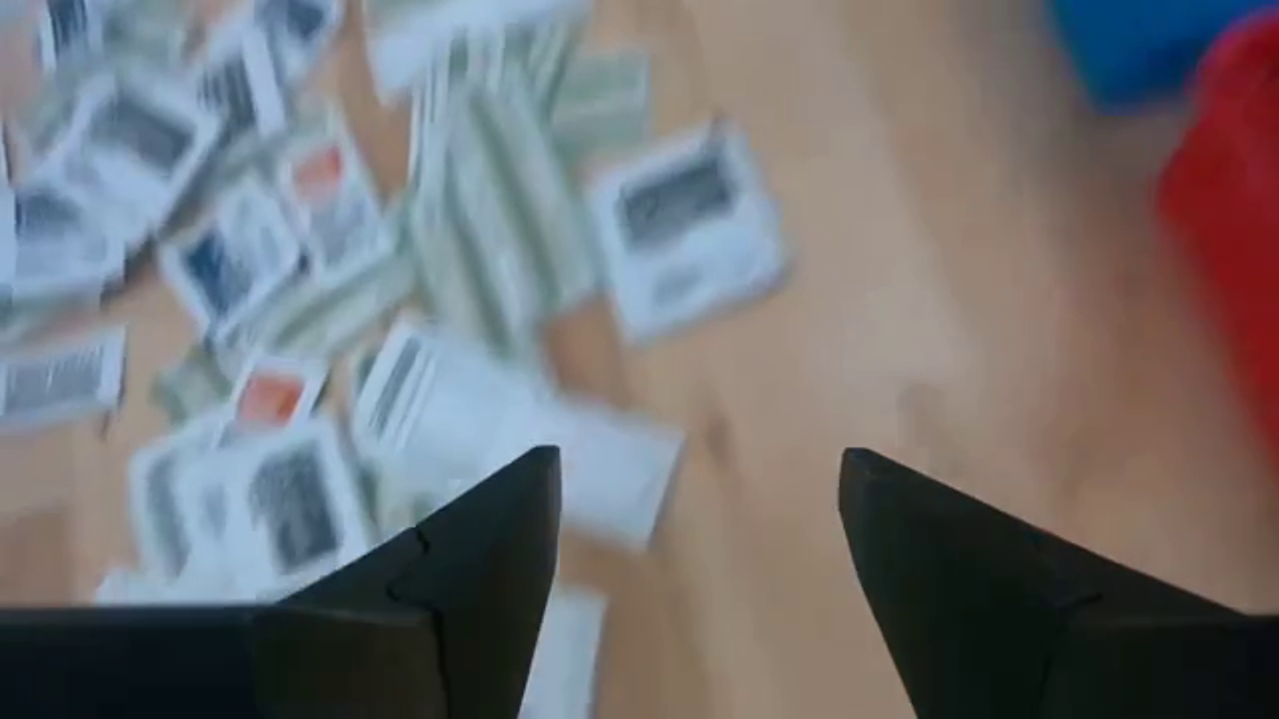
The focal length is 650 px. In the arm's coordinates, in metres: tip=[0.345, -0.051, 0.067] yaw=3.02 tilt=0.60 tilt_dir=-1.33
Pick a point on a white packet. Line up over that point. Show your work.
White packet: at (64, 380)
Going straight down, the gripper lands at: (743, 477)
Offset right in the image ≈ -0.260 m
Offset up in the image ≈ 0.037 m
Image right, in the arm's axes = (cos(yaw), sin(yaw)) = (cos(3.02), sin(3.02)) = (-0.993, 0.121)
Image up, in the arm's axes = (-sin(yaw), cos(yaw)) = (-0.121, -0.993)
Move = offset right × image right + offset up × image up = -0.260 × (-0.993, 0.121) + 0.037 × (-0.121, -0.993) = (0.254, -0.068) m
Goal = tip + move = (0.345, -0.051) + (0.254, -0.068) = (0.599, -0.119) m
Length of the move = √(0.254² + (-0.068)²) = 0.263 m
Lined up before the move (within 0.02 m)? 0.263 ≥ 0.02, so no
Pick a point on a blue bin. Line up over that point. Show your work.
Blue bin: at (1140, 40)
Going straight down, the gripper lands at: (743, 477)
Offset right in the image ≈ 0.097 m
Offset up in the image ≈ 0.097 m
Image right, in the arm's axes = (cos(yaw), sin(yaw)) = (cos(3.02), sin(3.02)) = (-0.993, 0.121)
Image up, in the arm's axes = (-sin(yaw), cos(yaw)) = (-0.121, -0.993)
Move = offset right × image right + offset up × image up = 0.097 × (-0.993, 0.121) + 0.097 × (-0.121, -0.993) = (-0.108, -0.085) m
Goal = tip + move = (0.345, -0.051) + (-0.108, -0.085) = (0.237, -0.136) m
Length of the move = √((-0.108)² + (-0.085)²) = 0.137 m
Lined up before the move (within 0.02 m)? 0.137 ≥ 0.02, so no
